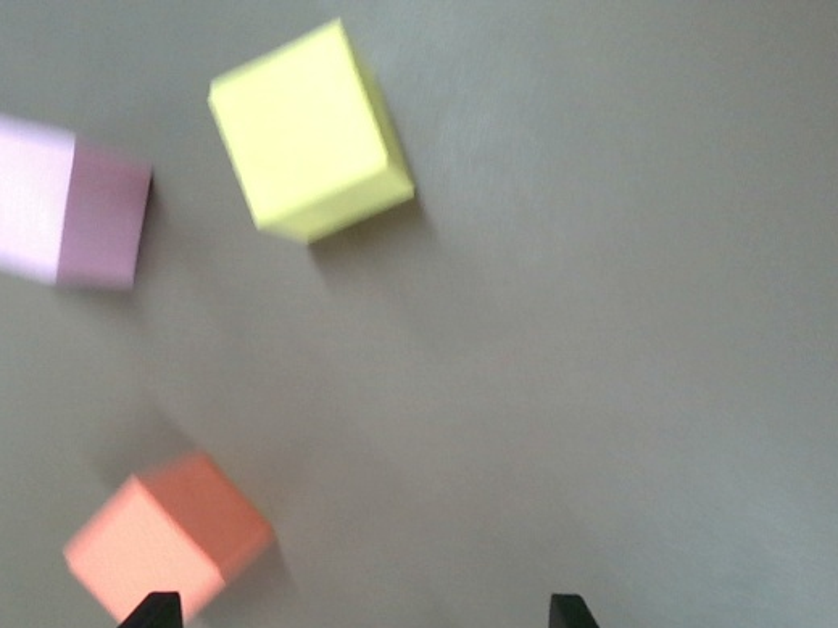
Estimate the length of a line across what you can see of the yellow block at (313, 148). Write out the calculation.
Actual size ≈ 8.4 cm
Endpoints: (272, 52), (348, 228)
Apparent size = √((348 - 272)² + (228 - 52)²) = 192 px
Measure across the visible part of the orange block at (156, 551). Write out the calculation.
Actual size ≈ 8.6 cm
Endpoints: (101, 603), (231, 483)
Apparent size = √((231 - 101)² + (603 - 483)²) = 177 px
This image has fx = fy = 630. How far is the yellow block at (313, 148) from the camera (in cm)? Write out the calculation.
Depth = focal length · actual size / apparent size = 630 · 8.4 / 192 = 27.6 cm
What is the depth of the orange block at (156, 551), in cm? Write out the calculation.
Depth = focal length · actual size / apparent size = 630 · 8.6 / 177 = 30.6 cm
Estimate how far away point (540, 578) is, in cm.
32.2
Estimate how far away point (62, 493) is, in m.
0.373
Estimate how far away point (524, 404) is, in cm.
31.2
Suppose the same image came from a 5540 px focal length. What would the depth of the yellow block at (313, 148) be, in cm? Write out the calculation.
Depth = focal length · actual size / apparent size = 5540 · 8.4 / 192 = 242.4 cm
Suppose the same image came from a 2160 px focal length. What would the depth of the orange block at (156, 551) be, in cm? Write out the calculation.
Depth = focal length · actual size / apparent size = 2160 · 8.6 / 177 = 104.9 cm
